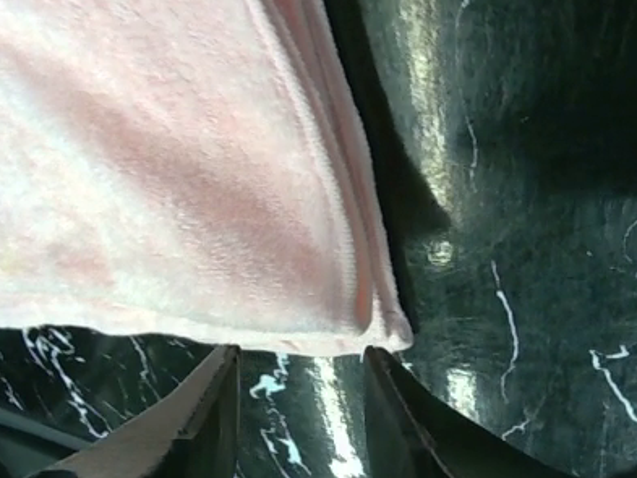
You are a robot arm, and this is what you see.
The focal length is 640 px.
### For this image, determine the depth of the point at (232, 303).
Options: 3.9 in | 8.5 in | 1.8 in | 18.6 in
8.5 in

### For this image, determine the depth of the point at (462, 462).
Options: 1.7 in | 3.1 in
3.1 in

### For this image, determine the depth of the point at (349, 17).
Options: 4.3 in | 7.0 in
7.0 in

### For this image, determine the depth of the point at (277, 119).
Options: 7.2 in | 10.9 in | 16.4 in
7.2 in

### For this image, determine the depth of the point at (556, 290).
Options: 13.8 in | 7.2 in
7.2 in

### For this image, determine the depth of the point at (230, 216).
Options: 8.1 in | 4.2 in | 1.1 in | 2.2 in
8.1 in

